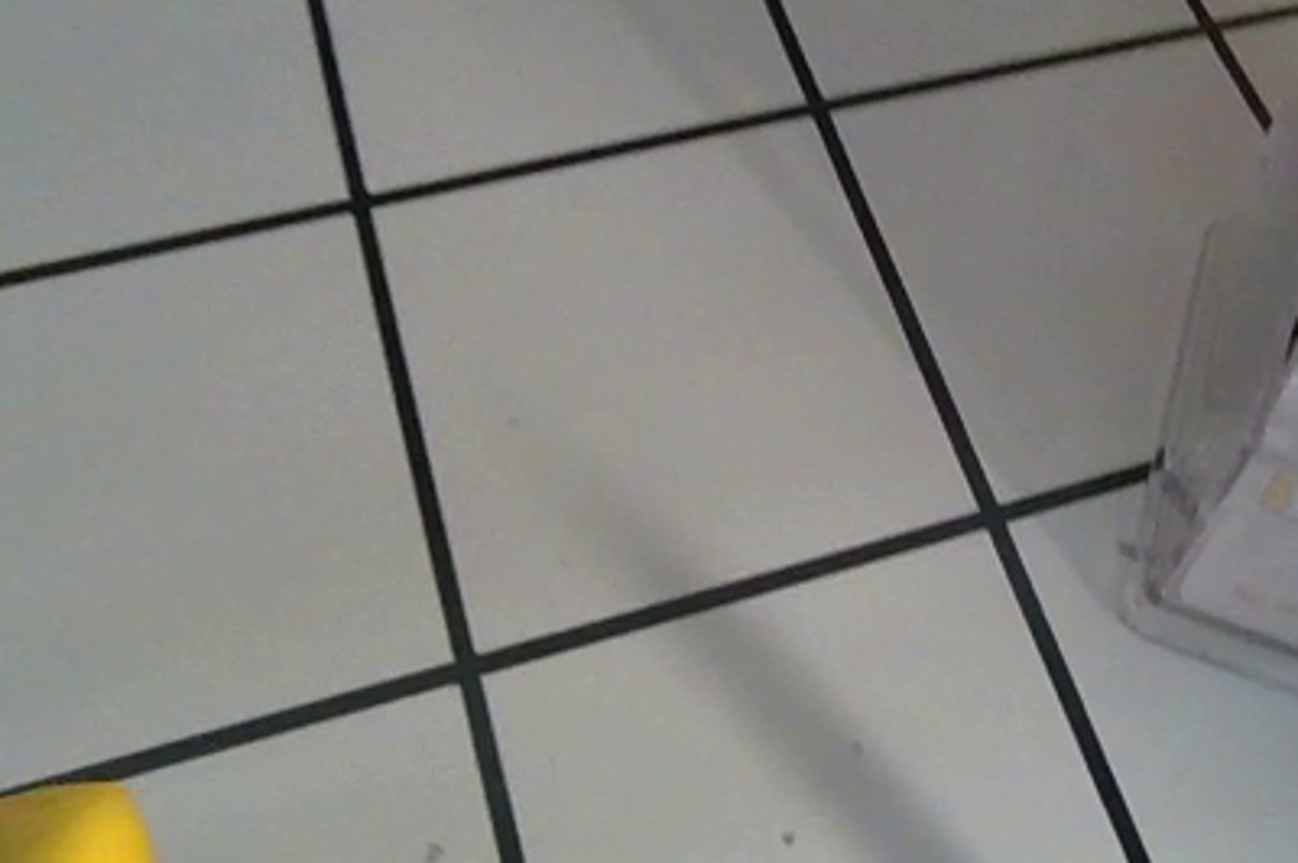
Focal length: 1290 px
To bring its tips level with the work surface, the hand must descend 124 mm.
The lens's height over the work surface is 223 mm.
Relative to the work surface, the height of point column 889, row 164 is 0 mm.
